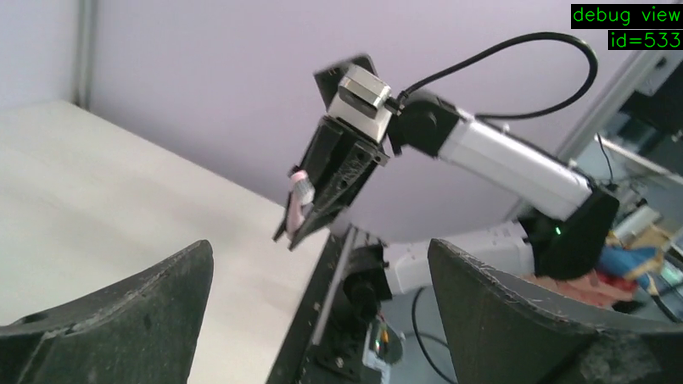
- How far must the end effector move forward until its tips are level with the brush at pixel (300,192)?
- 14.9 centimetres
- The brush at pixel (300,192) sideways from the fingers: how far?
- left by 2.1 centimetres
